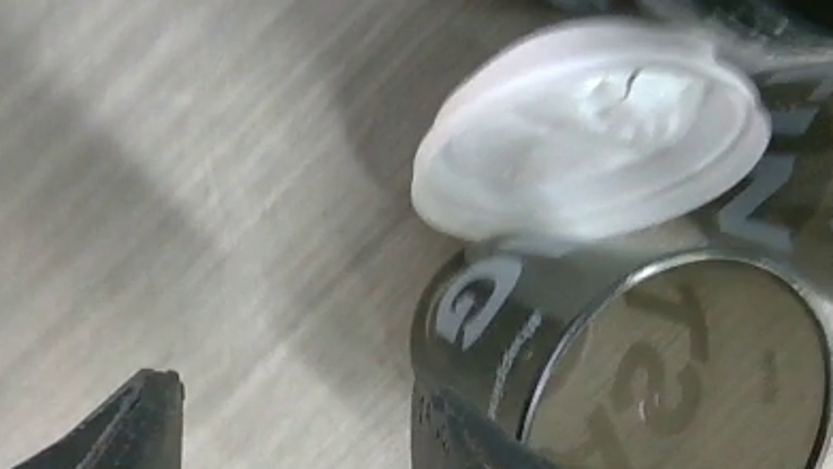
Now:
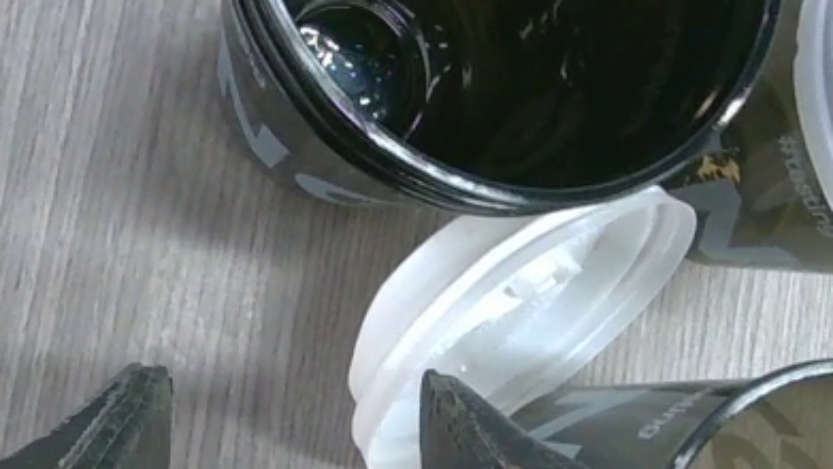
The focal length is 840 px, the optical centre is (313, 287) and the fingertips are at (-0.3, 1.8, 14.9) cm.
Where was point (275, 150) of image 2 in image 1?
out of view
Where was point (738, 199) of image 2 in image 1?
[787, 176]
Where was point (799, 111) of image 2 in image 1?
out of view
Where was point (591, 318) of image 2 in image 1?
[615, 206]
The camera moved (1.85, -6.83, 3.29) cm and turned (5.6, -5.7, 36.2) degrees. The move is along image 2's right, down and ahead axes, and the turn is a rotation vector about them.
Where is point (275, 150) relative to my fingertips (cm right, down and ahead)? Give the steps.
Same point in image 1: out of view, so can't triangulate
Depth ≈ 16.9 cm
Right of the camera = (x - centre x) * depth / focal length = (275 - 313) * 16.9 / 840 = -0.8 cm
Down from the camera = (y - centre y) * depth / focal length = (150 - 287) * 16.9 / 840 = -2.8 cm
Offset = (right, down, depth) - fingertips = (-0.8, -2.8, 16.9) - (-0.3, 1.8, 14.9) = (-0.5, -4.6, 2.0) cm
Would the fingertips close on that exact spot? no
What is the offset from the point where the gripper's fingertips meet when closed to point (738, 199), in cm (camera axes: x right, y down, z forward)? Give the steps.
Same point in image 1: (787, 176)
Lens distortion: small
Without the rotation = (787, 176) rotated by (-5.6, 5.7, -36.2) degrees = (744, -42)
Parallax in y = -42 - 199 = -241 px
Pixels from centre = -42 - 287 = -329 px
Depth = (focal length * move down - pixels from centre * move ahead) / parallax = (840 * (-6.83) - (-329) * 3.29) / (-241) = (-5737.2 - (-1082.41)) / (-241) = -4654.79 / (-241) = 19.3 cm
Right of the camera ≈ 9.9 cm
Down from the camera ≈ -2.1 cm
Offset = (right, down, depth) - fingertips = (9.9, -2.1, 19.3) - (-0.3, 1.8, 14.9) = (10.2, -3.9, 4.4) cm
Would the fingertips close on that exact spot? no
